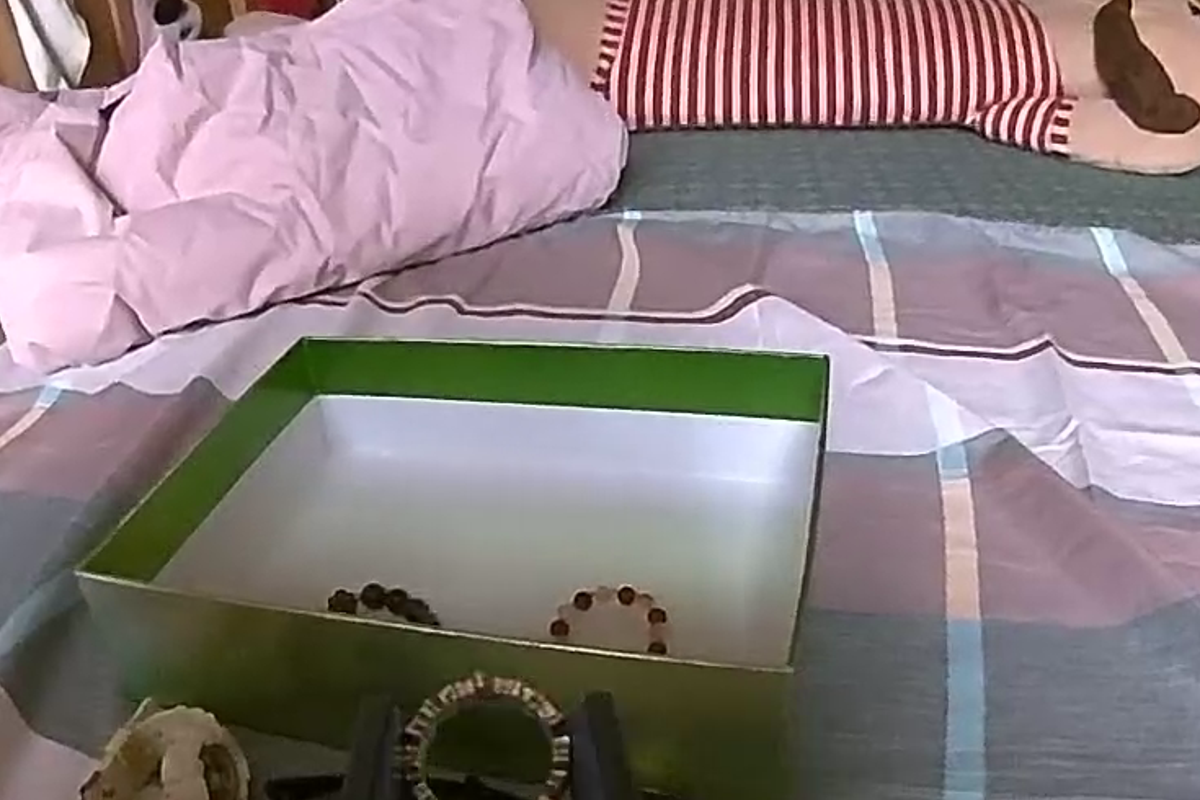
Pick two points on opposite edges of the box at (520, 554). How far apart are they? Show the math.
Real size ≈ 29.2 cm
Endpoints: (131, 512), (803, 585)
Size in pixels = √((803 - 131)² + (585 - 512)²) = 676 px
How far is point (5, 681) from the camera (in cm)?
40.5
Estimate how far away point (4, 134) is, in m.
0.738
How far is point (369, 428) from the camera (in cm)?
54.2
